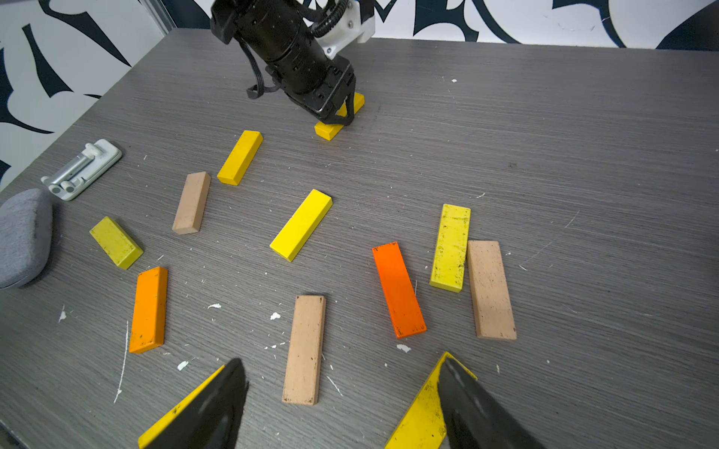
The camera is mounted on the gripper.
[request] Grasp planning: width of the speckled yellow block seen at (x=450, y=251)?
[reply] About 1.2 inches.
[request] From the camera, how far is the speckled yellow block seen at (x=450, y=251)?
[reply] About 10.2 inches.
[request] how long is the speckled yellow block seen at (x=450, y=251) actually, not in the image
[reply] About 3.5 inches.
